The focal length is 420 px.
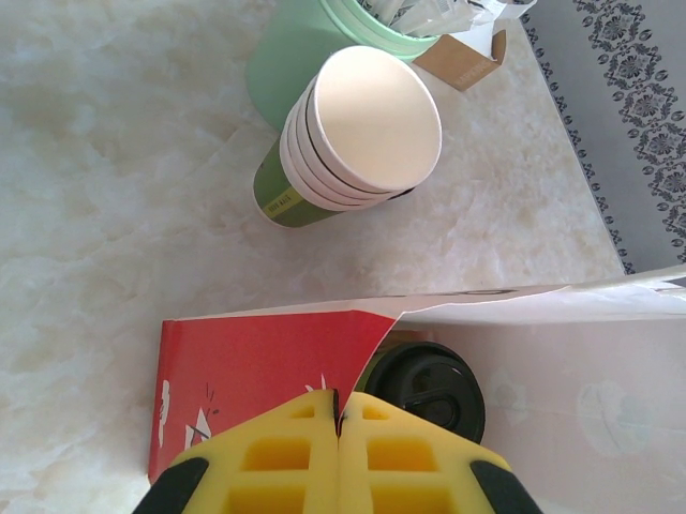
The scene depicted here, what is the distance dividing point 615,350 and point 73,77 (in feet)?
1.32

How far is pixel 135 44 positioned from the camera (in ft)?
1.11

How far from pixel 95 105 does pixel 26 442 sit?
0.785 ft

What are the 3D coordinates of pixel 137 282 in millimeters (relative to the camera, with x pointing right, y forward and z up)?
(-146, 310, -16)

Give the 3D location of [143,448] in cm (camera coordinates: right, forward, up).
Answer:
(-13.5, 29.3, -13.2)

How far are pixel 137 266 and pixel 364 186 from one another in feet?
0.61

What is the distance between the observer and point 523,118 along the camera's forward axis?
22.50 inches

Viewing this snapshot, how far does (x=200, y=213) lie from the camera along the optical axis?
0.34 metres

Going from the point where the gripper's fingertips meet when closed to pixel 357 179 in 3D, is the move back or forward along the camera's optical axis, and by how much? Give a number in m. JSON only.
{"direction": "forward", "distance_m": 0.138}

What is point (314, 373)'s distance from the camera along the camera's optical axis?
106 millimetres

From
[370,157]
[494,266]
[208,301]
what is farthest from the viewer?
[494,266]

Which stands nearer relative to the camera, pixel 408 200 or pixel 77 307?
pixel 77 307

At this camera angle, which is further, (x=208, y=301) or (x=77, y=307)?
(x=208, y=301)

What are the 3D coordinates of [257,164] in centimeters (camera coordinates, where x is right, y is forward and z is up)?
(-6.9, 37.2, 8.5)

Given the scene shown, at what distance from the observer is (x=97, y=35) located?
0.33 metres

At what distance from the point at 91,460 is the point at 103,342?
3.07 inches

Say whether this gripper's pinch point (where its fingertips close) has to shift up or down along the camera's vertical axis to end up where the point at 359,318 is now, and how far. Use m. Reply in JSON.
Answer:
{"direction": "up", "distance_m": 0.021}

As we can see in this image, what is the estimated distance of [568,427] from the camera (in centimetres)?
24.6

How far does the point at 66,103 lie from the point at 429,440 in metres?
0.35

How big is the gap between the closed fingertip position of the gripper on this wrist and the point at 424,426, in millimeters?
25

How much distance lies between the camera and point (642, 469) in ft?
0.70

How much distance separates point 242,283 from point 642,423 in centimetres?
27.8

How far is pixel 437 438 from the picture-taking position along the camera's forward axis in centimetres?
7.1

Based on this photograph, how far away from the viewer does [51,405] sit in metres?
0.27

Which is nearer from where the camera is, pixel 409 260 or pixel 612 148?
pixel 409 260

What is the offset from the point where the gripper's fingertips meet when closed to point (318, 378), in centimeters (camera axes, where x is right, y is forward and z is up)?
(-0.5, 1.0, 0.5)

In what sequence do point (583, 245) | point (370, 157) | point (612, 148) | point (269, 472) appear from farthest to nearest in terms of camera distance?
point (612, 148) > point (583, 245) > point (370, 157) > point (269, 472)
